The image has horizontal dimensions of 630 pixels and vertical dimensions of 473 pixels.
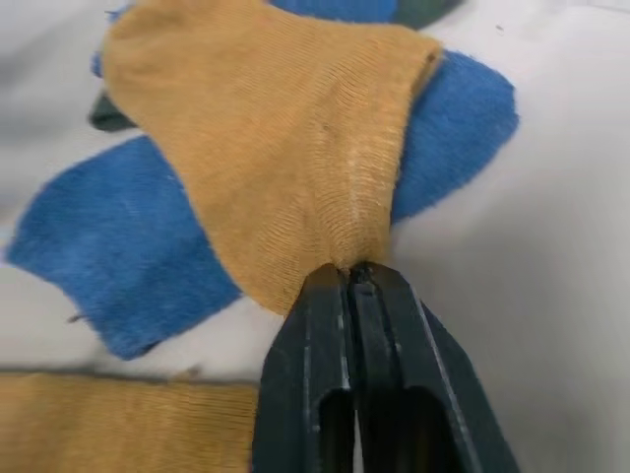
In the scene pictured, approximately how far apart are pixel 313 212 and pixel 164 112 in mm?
82

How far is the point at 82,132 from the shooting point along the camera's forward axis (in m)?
0.191

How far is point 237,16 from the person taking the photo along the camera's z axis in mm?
164

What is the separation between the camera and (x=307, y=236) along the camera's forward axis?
0.101 metres

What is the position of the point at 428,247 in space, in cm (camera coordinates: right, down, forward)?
(3.3, 0.3, 10.9)

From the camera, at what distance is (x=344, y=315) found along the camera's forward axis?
0.227ft

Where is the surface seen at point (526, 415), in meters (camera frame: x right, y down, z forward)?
(0.048, 0.040, 0.085)

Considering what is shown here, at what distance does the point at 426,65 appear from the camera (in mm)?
116

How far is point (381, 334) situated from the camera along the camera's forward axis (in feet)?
0.215

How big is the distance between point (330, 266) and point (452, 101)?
0.062 m

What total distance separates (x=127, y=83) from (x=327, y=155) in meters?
0.107

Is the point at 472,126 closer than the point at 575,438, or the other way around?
the point at 575,438

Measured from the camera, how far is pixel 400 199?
10.6cm

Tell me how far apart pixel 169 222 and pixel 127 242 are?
0.050ft

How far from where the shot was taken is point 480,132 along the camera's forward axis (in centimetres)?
11.0

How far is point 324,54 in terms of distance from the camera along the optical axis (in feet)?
0.422

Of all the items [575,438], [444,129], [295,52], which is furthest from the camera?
[295,52]

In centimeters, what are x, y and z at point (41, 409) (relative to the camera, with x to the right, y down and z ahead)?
(-7.3, 4.7, 10.4)

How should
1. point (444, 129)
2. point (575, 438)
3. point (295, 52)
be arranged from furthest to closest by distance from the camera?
1. point (295, 52)
2. point (444, 129)
3. point (575, 438)

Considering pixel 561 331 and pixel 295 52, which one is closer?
pixel 561 331

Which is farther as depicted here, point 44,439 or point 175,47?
point 175,47
